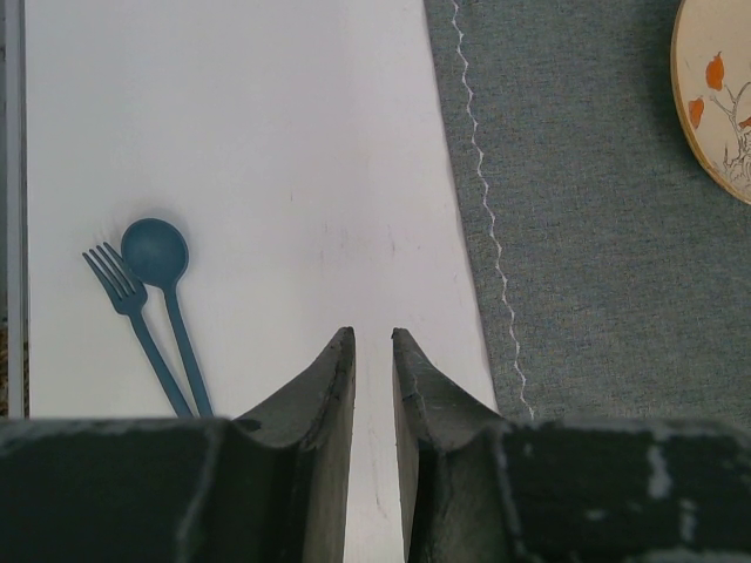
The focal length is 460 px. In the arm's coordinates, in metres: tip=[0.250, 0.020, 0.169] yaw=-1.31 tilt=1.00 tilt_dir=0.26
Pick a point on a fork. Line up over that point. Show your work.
Fork: at (126, 292)
Spot straight below the gripper: (373, 339)
Gap right in the image ≈ -0.164 m
Gap up in the image ≈ 0.031 m
Image right, in the arm's axes = (cos(yaw), sin(yaw)) = (cos(-1.31), sin(-1.31)) = (0.258, -0.966)
Image up, in the arm's axes = (-sin(yaw), cos(yaw)) = (0.966, 0.258)
Move = gap right × image right + gap up × image up = -0.164 × (0.258, -0.966) + 0.031 × (0.966, 0.258) = (-0.012, 0.166) m
Target = tip + move = (0.250, 0.020) + (-0.012, 0.166) = (0.238, 0.186) m
Length of the move = √((-0.012)² + 0.166²) = 0.166 m
Lined up before the move (within 0.02 m)? 0.166 ≥ 0.02, so no
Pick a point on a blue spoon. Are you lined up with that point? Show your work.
Blue spoon: at (155, 249)
Spot straight below the gripper: (373, 339)
Gap right in the image ≈ -0.141 m
Gap up in the image ≈ 0.058 m
Image right, in the arm's axes = (cos(yaw), sin(yaw)) = (cos(-1.31), sin(-1.31)) = (0.258, -0.966)
Image up, in the arm's axes = (-sin(yaw), cos(yaw)) = (0.966, 0.258)
Move = gap right × image right + gap up × image up = -0.141 × (0.258, -0.966) + 0.058 × (0.966, 0.258) = (0.020, 0.151) m
Target = tip + move = (0.250, 0.020) + (0.020, 0.151) = (0.270, 0.171) m
Length of the move = √(0.020² + 0.151²) = 0.152 m
Lined up (within 0.02 m)? 0.152 ≥ 0.02, so no
